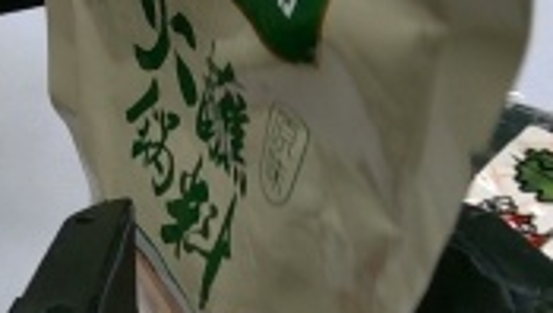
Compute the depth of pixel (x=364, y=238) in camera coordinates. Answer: The depth is 8.9 centimetres.
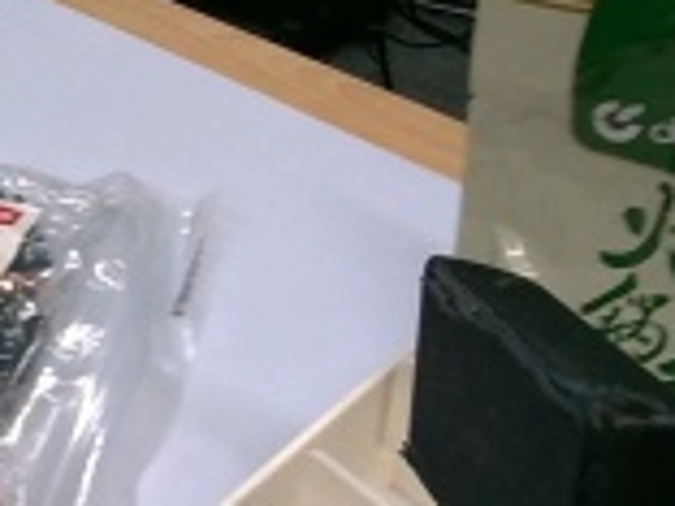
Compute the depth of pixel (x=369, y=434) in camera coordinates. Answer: The depth is 30.0 centimetres.
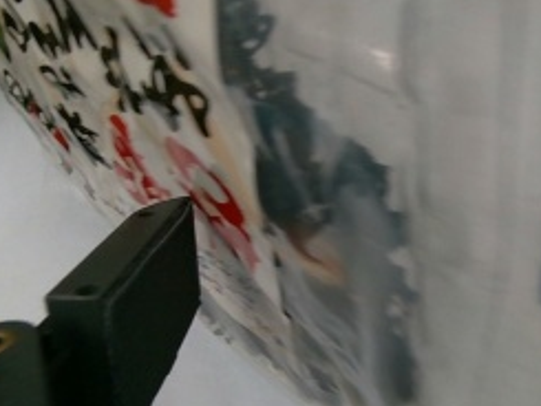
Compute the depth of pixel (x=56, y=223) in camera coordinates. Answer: The depth is 24.1 centimetres.
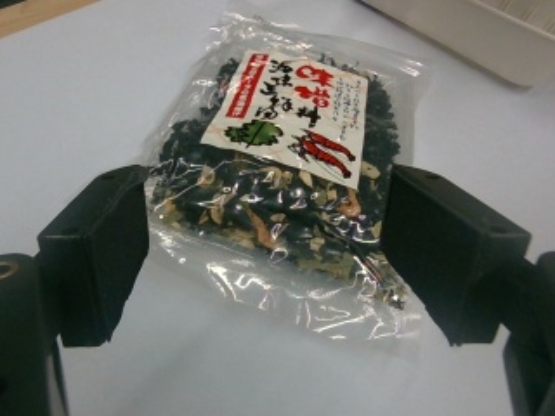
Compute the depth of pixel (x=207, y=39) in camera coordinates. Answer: The depth is 33.1 centimetres.
